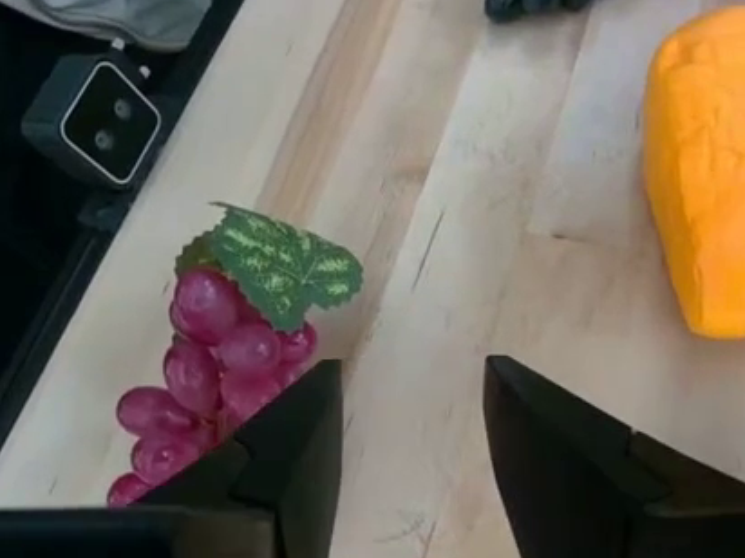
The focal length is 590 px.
the orange oblong food side-to-side offset from the gripper axis (millimeters; use signs: + is right) = 97
the orange oblong food distance along gripper axis (millimeters) = 74
wrist cam up-down from the gripper's centerline to the orange oblong food (millimeters; count down as positive) = -30
